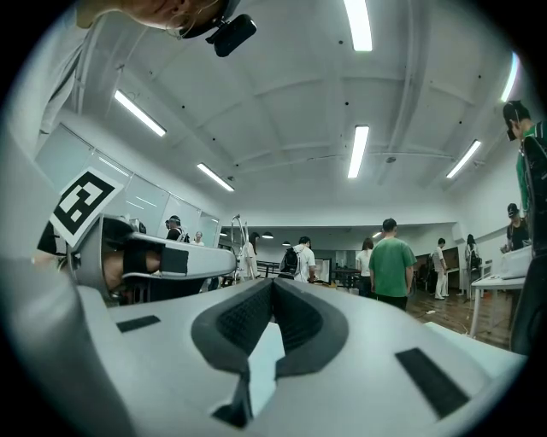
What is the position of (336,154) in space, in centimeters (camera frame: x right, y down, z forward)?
(163.5, -159.5, 287.1)

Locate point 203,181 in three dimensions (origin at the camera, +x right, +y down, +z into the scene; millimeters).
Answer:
(-2378, -1256, 4147)

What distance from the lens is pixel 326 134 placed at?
251.8cm

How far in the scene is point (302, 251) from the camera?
191.2 centimetres

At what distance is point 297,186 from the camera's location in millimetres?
4074

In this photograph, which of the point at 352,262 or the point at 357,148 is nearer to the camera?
the point at 357,148

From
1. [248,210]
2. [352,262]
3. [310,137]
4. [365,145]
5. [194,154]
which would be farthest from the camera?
[352,262]

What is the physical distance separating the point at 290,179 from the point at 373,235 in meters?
4.663

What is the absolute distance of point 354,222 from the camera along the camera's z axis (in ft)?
9.996

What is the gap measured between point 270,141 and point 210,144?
163.5 cm

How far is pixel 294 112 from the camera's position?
2214 mm

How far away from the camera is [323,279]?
2.051 meters

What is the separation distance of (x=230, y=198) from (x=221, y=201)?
0.360 metres

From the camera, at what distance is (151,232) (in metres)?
2.726

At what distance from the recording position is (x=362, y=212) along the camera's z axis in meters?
3.018

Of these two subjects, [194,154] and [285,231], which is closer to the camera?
[194,154]

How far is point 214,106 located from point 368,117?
317.5 cm
